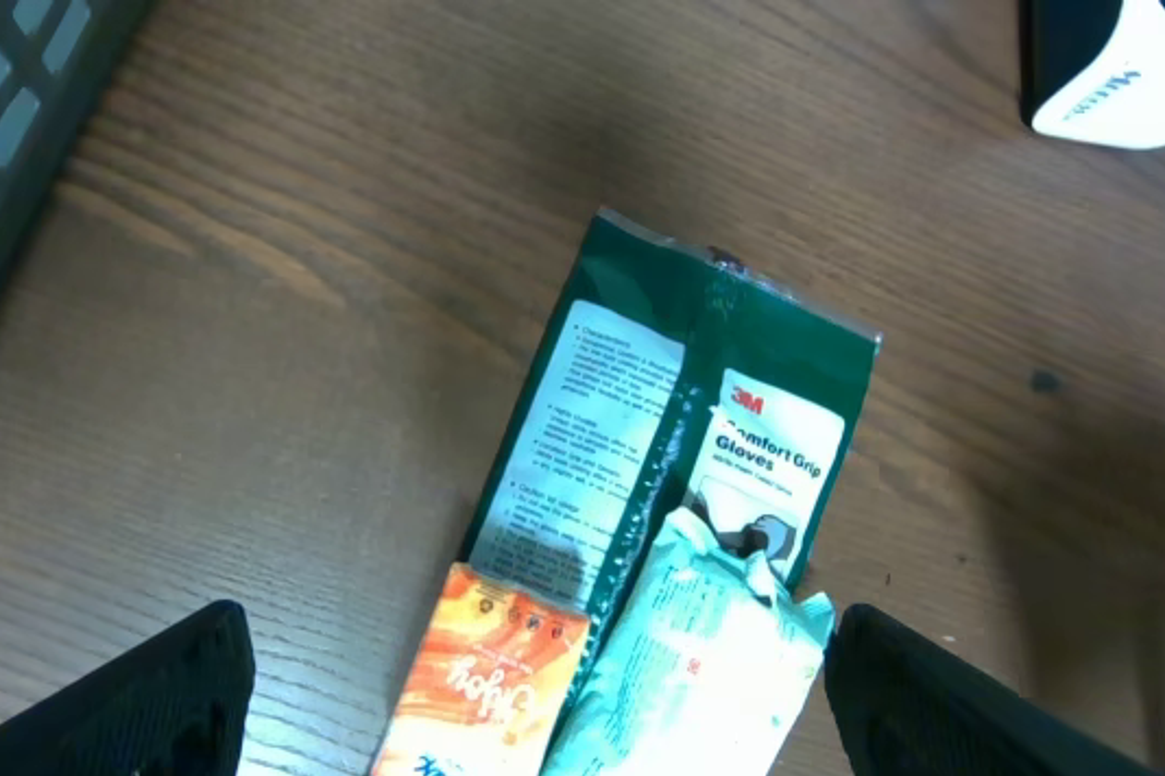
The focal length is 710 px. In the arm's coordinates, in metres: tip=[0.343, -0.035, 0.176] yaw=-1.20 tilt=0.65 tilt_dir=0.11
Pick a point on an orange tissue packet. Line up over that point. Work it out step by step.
Orange tissue packet: at (483, 694)
Going straight down, the gripper lands at: (438, 557)
Offset right in the picture ≈ 0.014 m
Offset up in the picture ≈ -0.042 m
Picture right, in the arm's axes = (cos(yaw), sin(yaw)) = (cos(-1.20), sin(-1.20)) = (0.362, -0.932)
Picture up, in the arm's axes = (-sin(yaw), cos(yaw)) = (0.932, 0.362)
Move = offset right × picture right + offset up × picture up = 0.014 × (0.362, -0.932) + (-0.042) × (0.932, 0.362) = (-0.034, -0.028) m
Goal = tip + move = (0.343, -0.035) + (-0.034, -0.028) = (0.309, -0.063) m
Length of the move = √((-0.034)² + (-0.028)²) = 0.044 m
Already lined up (within 0.02 m)? 0.044 ≥ 0.02, so no
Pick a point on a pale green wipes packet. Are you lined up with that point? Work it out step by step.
Pale green wipes packet: at (707, 668)
Going straight down, the gripper lands at: (438, 557)
Offset right in the picture ≈ 0.092 m
Offset up in the picture ≈ -0.036 m
Picture right, in the arm's axes = (cos(yaw), sin(yaw)) = (cos(-1.20), sin(-1.20)) = (0.362, -0.932)
Picture up, in the arm's axes = (-sin(yaw), cos(yaw)) = (0.932, 0.362)
Move = offset right × picture right + offset up × picture up = 0.092 × (0.362, -0.932) + (-0.036) × (0.932, 0.362) = (0.000, -0.099) m
Goal = tip + move = (0.343, -0.035) + (0.000, -0.099) = (0.343, -0.134) m
Length of the move = √(0.000² + (-0.099)²) = 0.099 m
Lined up (within 0.02 m)? 0.099 ≥ 0.02, so no
